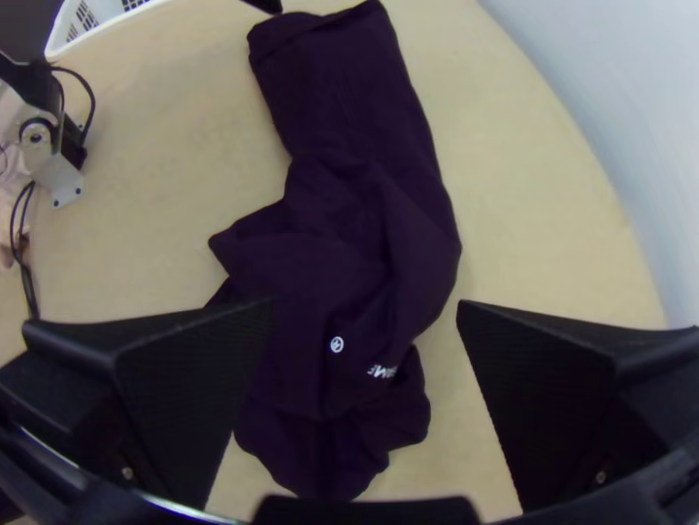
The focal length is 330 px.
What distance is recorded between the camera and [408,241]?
22.3cm

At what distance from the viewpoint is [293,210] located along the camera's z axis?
253 millimetres

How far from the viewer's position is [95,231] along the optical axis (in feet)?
0.93

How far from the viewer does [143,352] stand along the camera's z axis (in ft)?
0.17

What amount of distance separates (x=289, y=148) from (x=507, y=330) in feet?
0.89

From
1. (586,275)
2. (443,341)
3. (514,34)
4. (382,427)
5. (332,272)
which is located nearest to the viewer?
(332,272)

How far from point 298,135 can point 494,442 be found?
36.2 cm

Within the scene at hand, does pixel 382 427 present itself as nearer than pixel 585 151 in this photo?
Yes

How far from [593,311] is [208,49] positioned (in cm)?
59.5

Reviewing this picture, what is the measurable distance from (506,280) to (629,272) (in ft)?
0.73

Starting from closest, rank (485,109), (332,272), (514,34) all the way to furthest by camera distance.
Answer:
(332,272) < (485,109) < (514,34)

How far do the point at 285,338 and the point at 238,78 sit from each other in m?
0.31

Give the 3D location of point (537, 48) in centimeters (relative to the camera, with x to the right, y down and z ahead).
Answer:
(31.0, -34.7, 40.2)

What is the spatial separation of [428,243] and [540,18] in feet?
1.53

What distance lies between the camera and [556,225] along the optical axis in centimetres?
34.0

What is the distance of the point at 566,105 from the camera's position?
41.2 centimetres

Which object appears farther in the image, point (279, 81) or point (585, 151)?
point (585, 151)

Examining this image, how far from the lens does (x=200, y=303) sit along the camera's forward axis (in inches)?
11.20

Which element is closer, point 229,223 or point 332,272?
point 332,272

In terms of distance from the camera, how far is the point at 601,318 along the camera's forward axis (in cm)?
32.0

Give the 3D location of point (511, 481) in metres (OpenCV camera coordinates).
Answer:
(0.166, 0.243, 0.271)

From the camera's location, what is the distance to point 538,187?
1.143 feet

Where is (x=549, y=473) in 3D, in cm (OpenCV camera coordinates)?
(4.6, 5.3, 5.7)
